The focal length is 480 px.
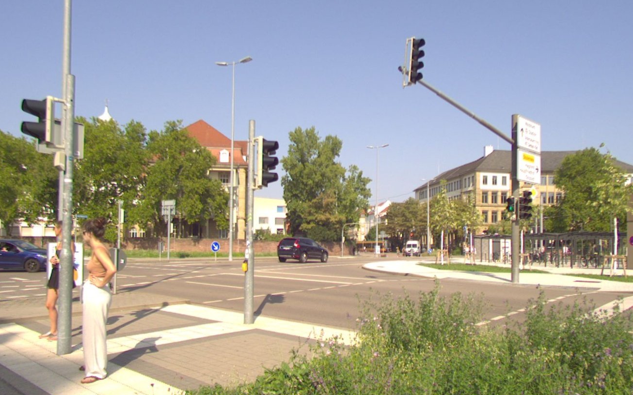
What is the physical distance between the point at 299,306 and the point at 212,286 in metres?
5.29

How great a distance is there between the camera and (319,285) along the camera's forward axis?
15.2 metres

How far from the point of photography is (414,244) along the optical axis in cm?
7875

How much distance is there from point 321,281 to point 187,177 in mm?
55637

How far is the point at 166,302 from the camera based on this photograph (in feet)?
34.2

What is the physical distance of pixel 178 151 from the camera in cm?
6870

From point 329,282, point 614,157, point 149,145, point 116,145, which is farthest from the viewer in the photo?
point 149,145

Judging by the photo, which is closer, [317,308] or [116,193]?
[317,308]

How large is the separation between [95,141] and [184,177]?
41.6ft

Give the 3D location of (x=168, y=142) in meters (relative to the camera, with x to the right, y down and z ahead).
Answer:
(-20.52, -7.45, 67.99)

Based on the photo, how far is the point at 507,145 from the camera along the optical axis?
18570mm

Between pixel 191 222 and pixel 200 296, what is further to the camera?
pixel 191 222

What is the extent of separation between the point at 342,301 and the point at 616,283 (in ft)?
36.3

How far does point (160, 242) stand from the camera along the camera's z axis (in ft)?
231

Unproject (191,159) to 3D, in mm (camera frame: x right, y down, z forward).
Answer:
(-17420, -5045, 67675)

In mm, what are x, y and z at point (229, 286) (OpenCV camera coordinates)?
(-2740, 2736, 15144)

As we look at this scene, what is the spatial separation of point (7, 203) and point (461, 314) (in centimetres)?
7261

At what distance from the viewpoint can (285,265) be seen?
30544 mm

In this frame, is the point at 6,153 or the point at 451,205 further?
the point at 6,153

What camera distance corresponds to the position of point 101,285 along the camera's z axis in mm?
4925

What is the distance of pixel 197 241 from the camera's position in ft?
233

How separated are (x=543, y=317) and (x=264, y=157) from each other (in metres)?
5.96

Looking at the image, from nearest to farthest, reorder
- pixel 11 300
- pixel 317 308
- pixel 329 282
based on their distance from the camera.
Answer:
1. pixel 317 308
2. pixel 11 300
3. pixel 329 282
